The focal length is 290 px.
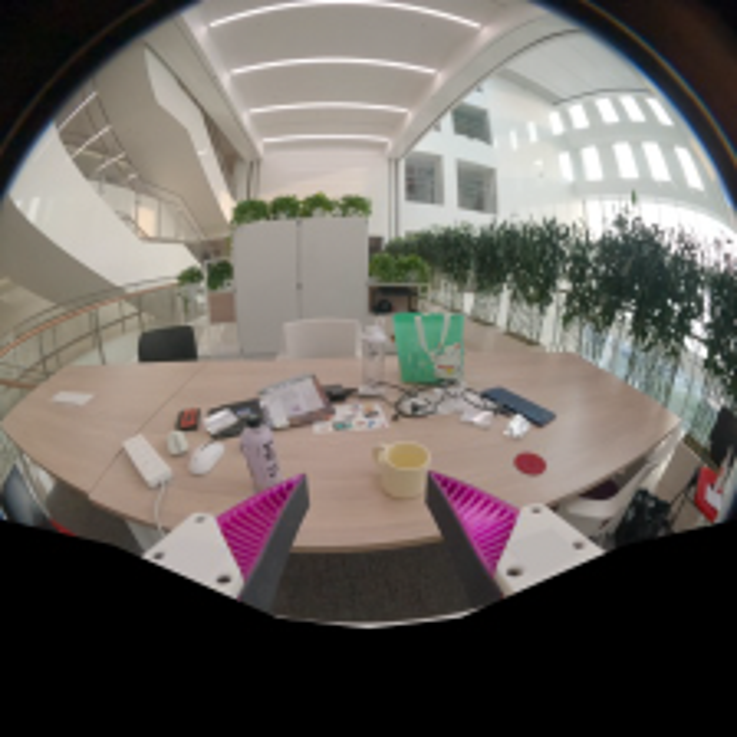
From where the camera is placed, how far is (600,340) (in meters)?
2.127

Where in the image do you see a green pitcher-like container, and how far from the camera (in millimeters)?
(429, 347), 1041 millimeters

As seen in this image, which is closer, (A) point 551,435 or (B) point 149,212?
(A) point 551,435

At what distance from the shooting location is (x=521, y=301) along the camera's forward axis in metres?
3.193

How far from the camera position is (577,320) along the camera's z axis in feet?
7.912

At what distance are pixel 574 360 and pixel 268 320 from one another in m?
3.082

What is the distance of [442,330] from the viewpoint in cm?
101.5

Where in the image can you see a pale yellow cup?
[403,465]

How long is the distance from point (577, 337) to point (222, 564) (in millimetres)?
3302

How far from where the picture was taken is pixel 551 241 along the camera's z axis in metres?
2.503

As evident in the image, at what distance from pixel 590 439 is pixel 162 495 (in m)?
1.163

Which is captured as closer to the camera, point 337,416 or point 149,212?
point 337,416

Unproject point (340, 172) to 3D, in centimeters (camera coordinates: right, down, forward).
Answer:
(-87.3, -568.7, 698.8)

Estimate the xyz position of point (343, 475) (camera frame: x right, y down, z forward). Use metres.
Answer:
(-0.058, 0.239, 0.600)

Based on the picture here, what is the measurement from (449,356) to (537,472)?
56.0 cm

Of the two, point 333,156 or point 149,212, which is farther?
point 333,156

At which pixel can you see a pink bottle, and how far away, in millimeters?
(258, 445), 485 millimeters

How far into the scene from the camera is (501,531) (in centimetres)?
8.9

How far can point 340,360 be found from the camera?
134.6 cm

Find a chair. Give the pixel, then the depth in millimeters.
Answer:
(166, 340), 1526 millimeters

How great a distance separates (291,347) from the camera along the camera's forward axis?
4.645 ft

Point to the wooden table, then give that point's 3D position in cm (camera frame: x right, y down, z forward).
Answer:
(133, 403), at (-93.1, 14.2, 82.6)
